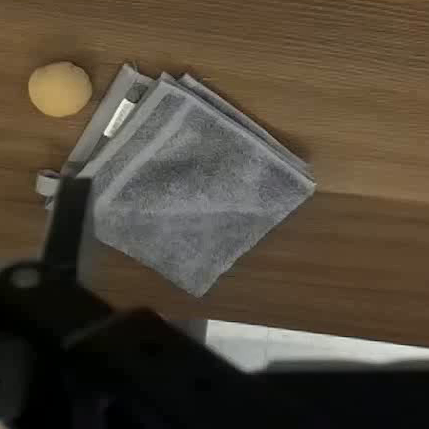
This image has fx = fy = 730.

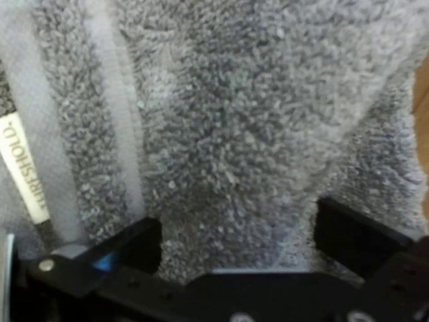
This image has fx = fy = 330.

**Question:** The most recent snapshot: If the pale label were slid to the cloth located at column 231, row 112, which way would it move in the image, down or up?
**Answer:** up

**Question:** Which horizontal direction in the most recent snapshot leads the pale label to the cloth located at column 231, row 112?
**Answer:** right

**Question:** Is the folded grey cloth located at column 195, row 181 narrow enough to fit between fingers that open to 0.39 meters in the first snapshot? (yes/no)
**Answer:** Yes.

